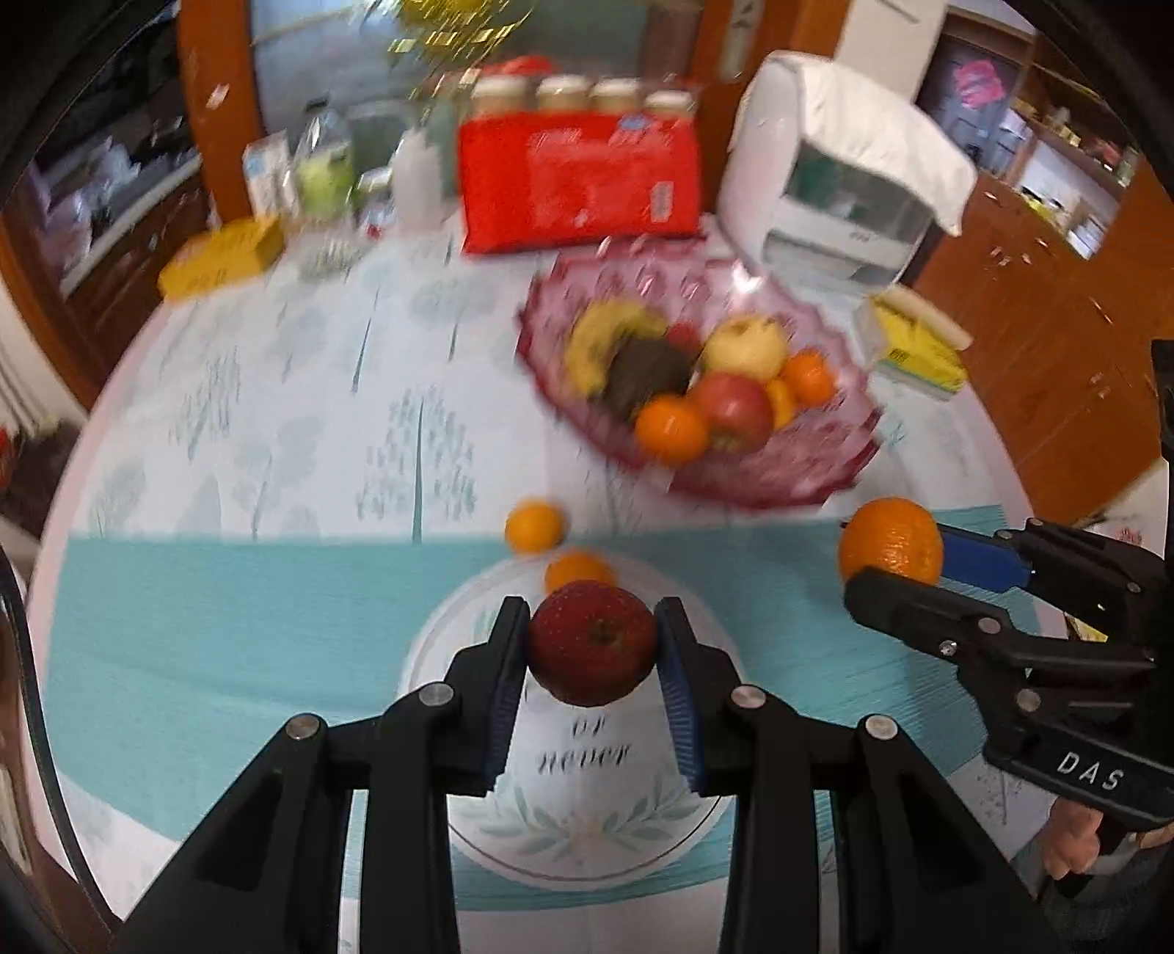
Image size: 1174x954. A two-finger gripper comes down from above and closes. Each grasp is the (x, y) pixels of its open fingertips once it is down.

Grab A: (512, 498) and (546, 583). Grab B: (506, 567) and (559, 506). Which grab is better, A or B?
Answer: A

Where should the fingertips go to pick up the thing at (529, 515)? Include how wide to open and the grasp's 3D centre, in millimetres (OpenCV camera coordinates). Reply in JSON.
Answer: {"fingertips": [[520, 500], [547, 576]], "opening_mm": 53, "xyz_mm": [-31, 24, 274]}

